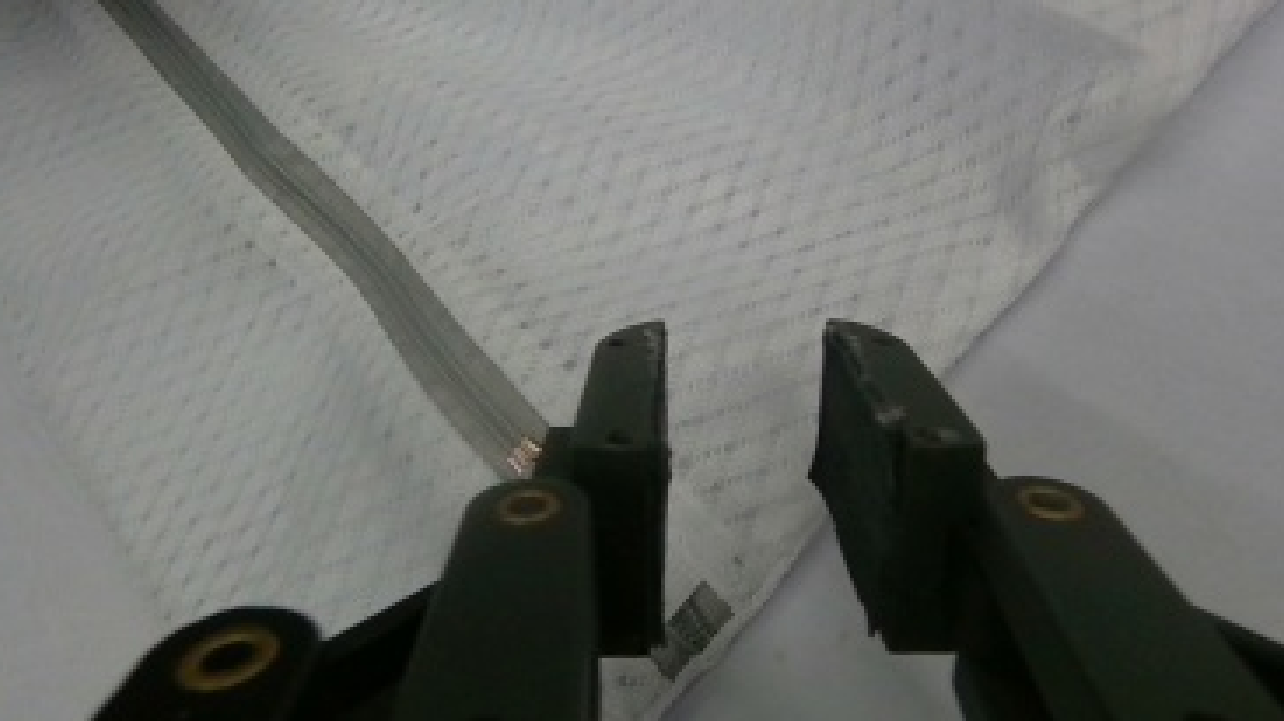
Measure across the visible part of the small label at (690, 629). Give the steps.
Real span ≈ 1.5 cm
Endpoints: (659, 665), (719, 597)
Span in the image = sqrt((719 - 659)^2 + (665 - 597)^2) = 91 px
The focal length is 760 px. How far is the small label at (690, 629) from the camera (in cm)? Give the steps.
Depth = focal length * real span / span in the image = 760 * 1.5 / 91 = 12.5 cm
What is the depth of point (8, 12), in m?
0.251
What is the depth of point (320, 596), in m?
0.131
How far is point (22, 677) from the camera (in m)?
0.152
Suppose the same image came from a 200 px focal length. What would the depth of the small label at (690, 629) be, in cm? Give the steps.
Depth = focal length * real span / span in the image = 200 * 1.5 / 91 = 3.3 cm
